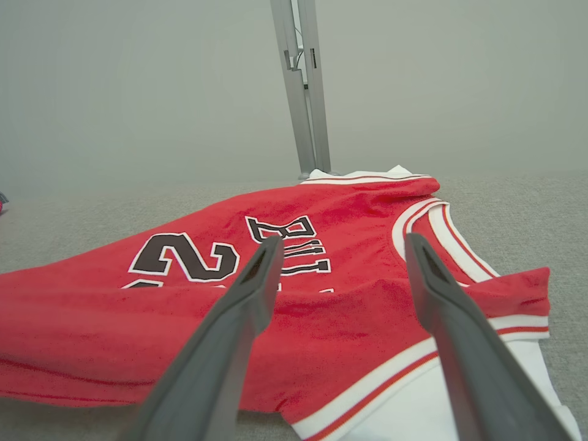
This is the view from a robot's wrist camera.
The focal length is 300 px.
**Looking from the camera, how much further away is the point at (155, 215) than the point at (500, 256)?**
approx. 0.152 m

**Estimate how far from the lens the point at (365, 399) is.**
approx. 0.162 m

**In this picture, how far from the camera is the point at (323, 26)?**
approx. 0.557 m

